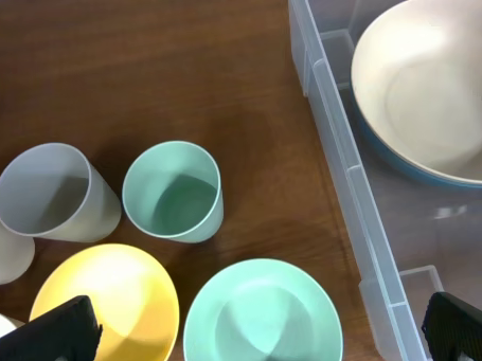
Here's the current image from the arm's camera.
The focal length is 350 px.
Q1. In this picture, the container at [420, 226] is left of the gripper or right? Answer in a sentence.
A1. With respect to the fingers, the container at [420, 226] is located on the right.

Q2. Is it an upward or downward move in the gripper's image to point at the teal bowl at [262, 331]? Answer in a sentence.
A2. In my own camera frame, to point at the teal bowl at [262, 331] I have to go down.

Q3. In gripper-forward terms, how far away is the cup at [173, 201] from the tips? Answer in a sentence.
A3. Looking down the gripper's axis, the fingertips are behind the cup at [173, 201] by 9.0 in.

Q4. Which way is the cup at [173, 201] from the gripper, left or right? Answer in a sentence.
A4. The cup at [173, 201] is positioned to the gripper's left.

